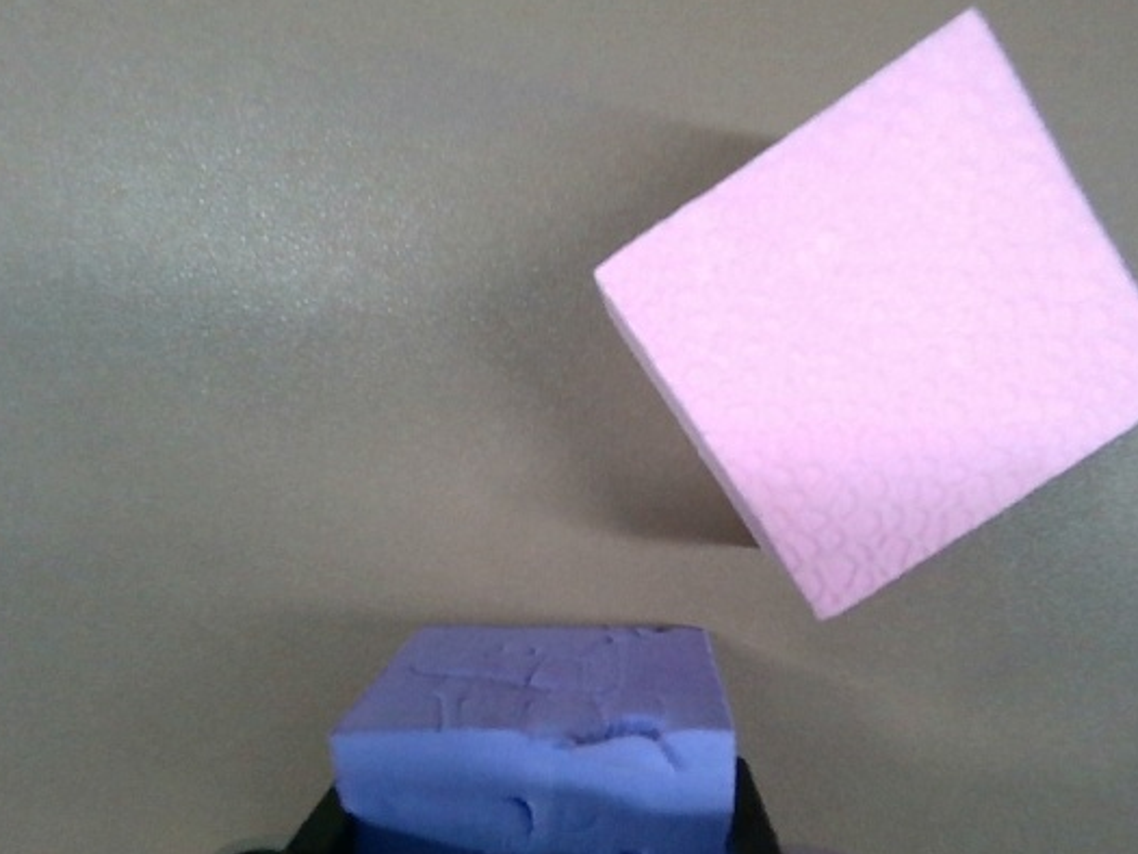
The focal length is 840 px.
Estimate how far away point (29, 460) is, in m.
0.183
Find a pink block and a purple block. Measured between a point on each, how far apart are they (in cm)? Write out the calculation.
Pink block: at (891, 326), depth ≈ 11.3 cm
Purple block: at (536, 777), depth ≈ 12.7 cm
Gap across the image ≈ 8.2 cm
Depth gap = 12.7 - 11.3 = 1.4 cm
Straight-line distance = sqrt(gap across the image^2 + depth gap^2) = sqrt(8.2^2 + 1.4^2) = 8.3 cm
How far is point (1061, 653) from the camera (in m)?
0.181
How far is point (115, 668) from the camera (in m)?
0.188
